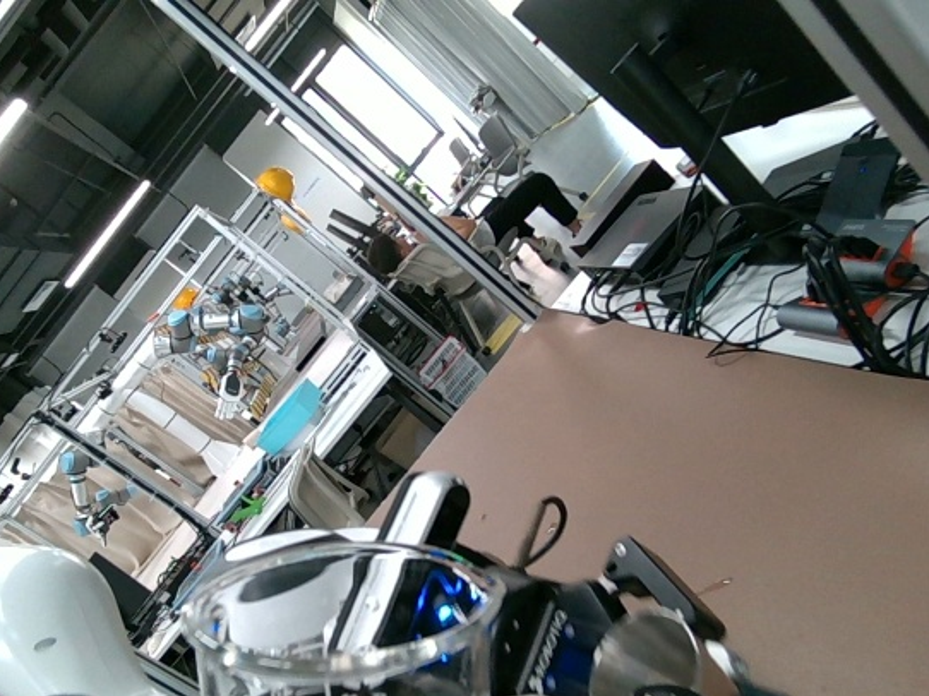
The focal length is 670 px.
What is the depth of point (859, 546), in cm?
51.0
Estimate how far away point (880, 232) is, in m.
0.679
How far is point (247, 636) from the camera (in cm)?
12.5
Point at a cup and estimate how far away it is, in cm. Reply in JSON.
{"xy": [290, 669], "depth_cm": 10.0}
